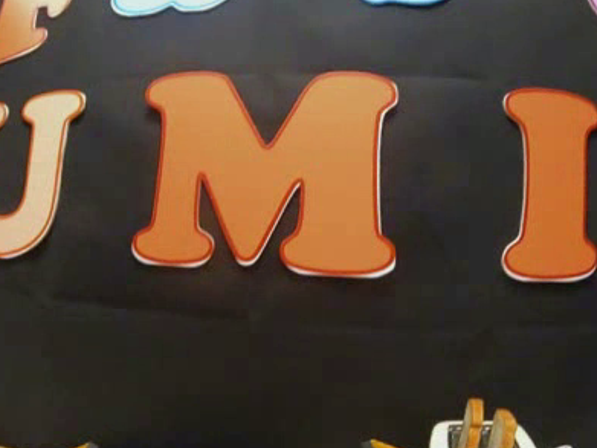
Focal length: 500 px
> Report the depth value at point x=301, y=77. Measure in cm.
approximately 64.7 cm
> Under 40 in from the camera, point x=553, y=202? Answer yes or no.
yes
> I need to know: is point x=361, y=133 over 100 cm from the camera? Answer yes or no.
no
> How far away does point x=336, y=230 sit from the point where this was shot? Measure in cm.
approximately 61.4 cm
